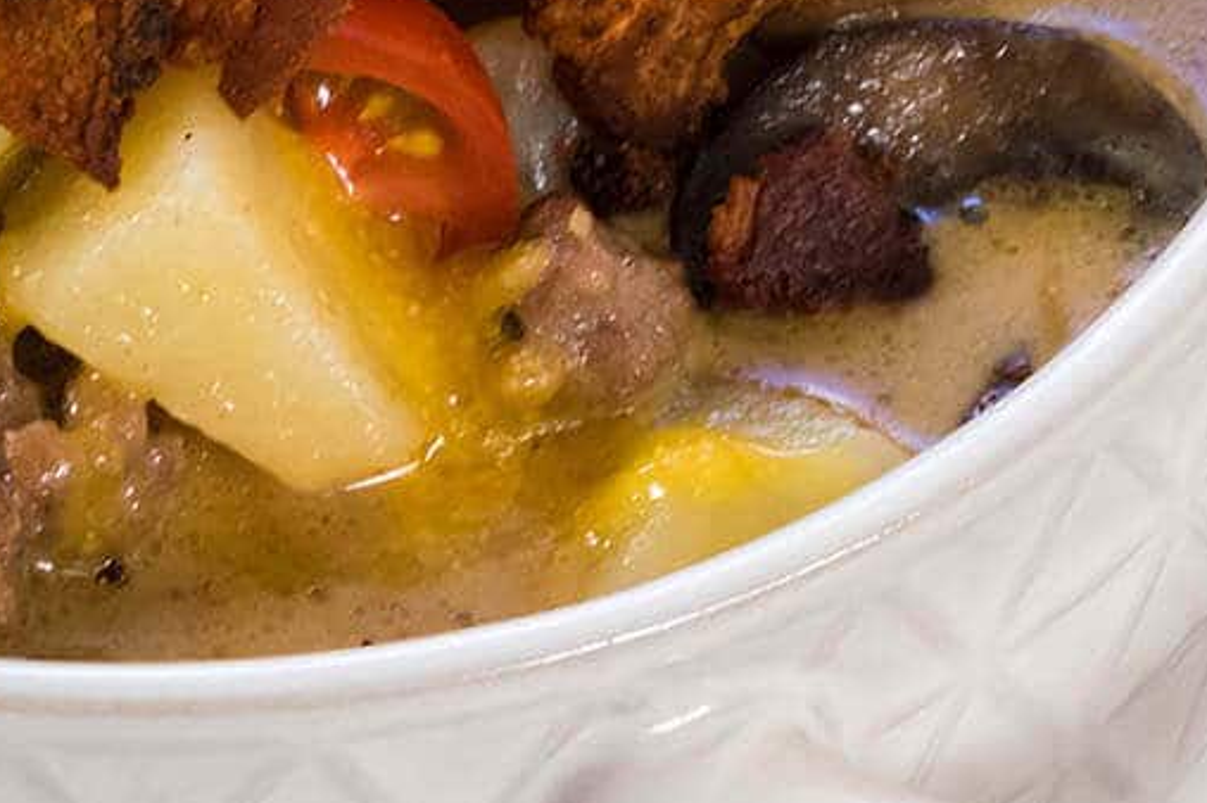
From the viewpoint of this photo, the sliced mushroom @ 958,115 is 12 inches away.
